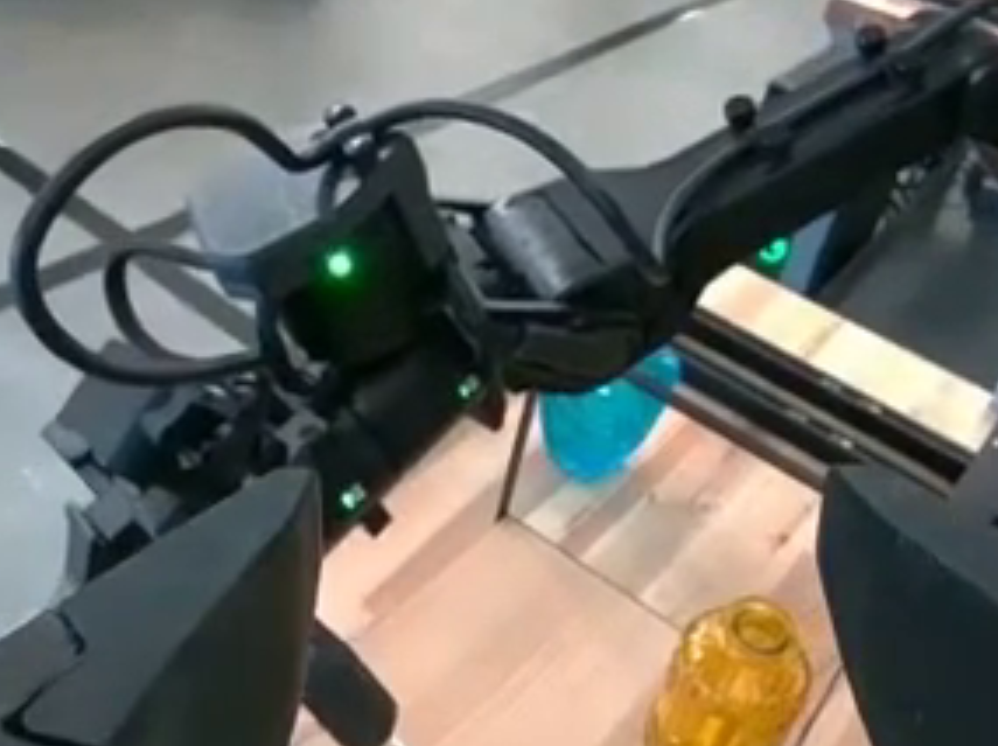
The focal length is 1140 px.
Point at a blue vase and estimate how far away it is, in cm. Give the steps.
Position in the image: (611, 432)
Edges: (546, 448), (664, 402)
Span in the image = √((664 - 546)² + (448 - 402)²) = 127 px
Physical span ≈ 8.4 cm
Depth = focal length × physical span / span in the image = 1140 × 8.4 / 127 = 75.4 cm
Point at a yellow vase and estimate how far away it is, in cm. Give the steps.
Position in the image: (737, 684)
Edges: (666, 673), (791, 727)
Span in the image = √((791 - 666)² + (727 - 673)²) = 136 px
Physical span ≈ 6.0 cm
Depth = focal length × physical span / span in the image = 1140 × 6.0 / 136 = 50.3 cm
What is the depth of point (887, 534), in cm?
9.1
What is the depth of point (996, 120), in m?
0.457
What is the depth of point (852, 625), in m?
0.098
